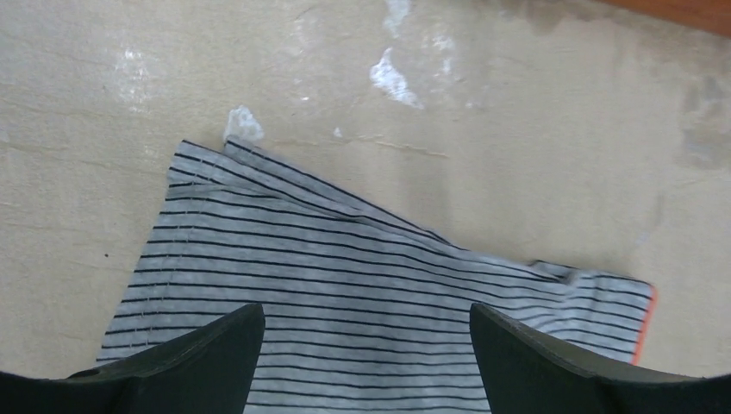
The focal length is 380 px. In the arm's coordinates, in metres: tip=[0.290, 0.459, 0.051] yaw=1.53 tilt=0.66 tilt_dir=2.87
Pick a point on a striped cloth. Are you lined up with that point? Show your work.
Striped cloth: pixel (366, 288)
Going straight down, the gripper lands at: (354, 280)
Error right in the picture ≈ 0.006 m
Error up in the picture ≈ -0.004 m
Picture right, in the arm's axes = (cos(yaw), sin(yaw)) = (cos(1.53), sin(1.53)) = (0.041, 0.999)
Picture up, in the arm's axes = (-sin(yaw), cos(yaw)) = (-0.999, 0.041)
Move = error right × picture right + error up × picture up = 0.006 × (0.041, 0.999) + (-0.004) × (-0.999, 0.041) = (0.004, 0.006) m
Target = tip + move = (0.290, 0.459) + (0.004, 0.006) = (0.294, 0.465) m
Distance to move = √(0.004² + 0.006²) = 0.007 m
Lined up (within 0.02 m)? 0.007 < 0.02, so yes
